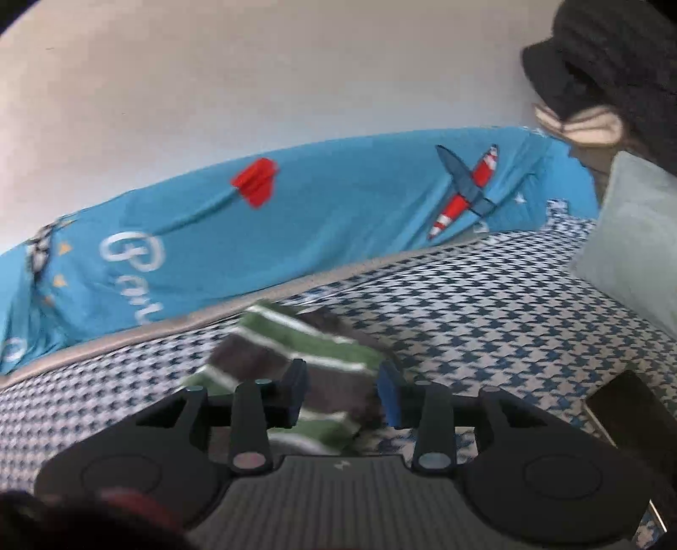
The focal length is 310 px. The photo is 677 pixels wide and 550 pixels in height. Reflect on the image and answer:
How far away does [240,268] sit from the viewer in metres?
0.368

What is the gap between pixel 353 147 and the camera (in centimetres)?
38.1

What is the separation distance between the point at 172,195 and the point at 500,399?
38.3cm

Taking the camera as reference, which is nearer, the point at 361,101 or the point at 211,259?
the point at 211,259

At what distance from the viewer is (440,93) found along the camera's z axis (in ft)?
1.475

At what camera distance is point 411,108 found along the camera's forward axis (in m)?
0.447

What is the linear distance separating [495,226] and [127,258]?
51.4cm

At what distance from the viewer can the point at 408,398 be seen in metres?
0.091

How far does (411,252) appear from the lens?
1.328 feet

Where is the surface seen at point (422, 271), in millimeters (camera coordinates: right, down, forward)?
(95, -30, 365)

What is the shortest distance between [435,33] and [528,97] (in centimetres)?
26.7

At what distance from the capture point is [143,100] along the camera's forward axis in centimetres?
31.6

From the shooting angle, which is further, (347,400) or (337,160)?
(337,160)

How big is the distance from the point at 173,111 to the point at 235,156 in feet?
0.393

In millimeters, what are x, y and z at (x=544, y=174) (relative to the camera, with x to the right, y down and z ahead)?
(353, -213, 439)

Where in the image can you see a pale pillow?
(635, 236)

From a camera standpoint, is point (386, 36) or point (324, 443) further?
point (386, 36)

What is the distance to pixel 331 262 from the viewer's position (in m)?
0.400

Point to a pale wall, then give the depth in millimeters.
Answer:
[253,105], 379 millimeters
